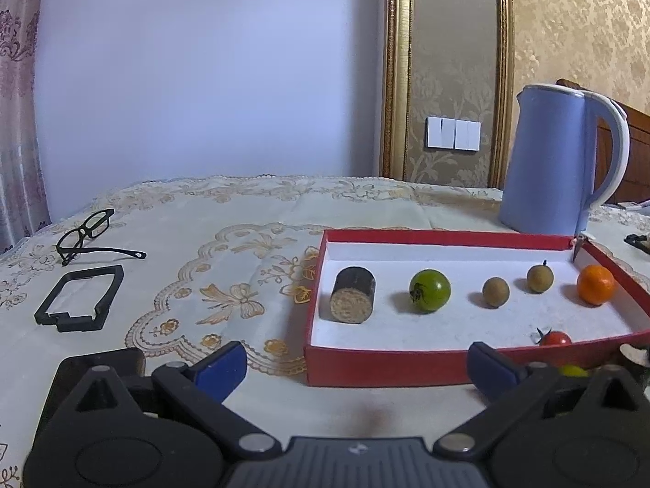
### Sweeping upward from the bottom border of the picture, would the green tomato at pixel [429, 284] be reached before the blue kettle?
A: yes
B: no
A

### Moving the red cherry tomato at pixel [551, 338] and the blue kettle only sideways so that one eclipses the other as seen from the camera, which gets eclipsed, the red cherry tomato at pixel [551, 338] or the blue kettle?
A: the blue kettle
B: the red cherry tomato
A

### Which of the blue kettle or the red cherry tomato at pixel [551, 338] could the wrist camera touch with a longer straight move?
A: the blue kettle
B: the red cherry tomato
A

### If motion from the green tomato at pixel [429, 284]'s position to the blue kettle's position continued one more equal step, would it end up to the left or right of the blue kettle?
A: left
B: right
B

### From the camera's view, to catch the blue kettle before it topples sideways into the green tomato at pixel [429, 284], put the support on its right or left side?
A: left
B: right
A

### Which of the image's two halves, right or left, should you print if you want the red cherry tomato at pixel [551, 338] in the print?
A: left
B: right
B

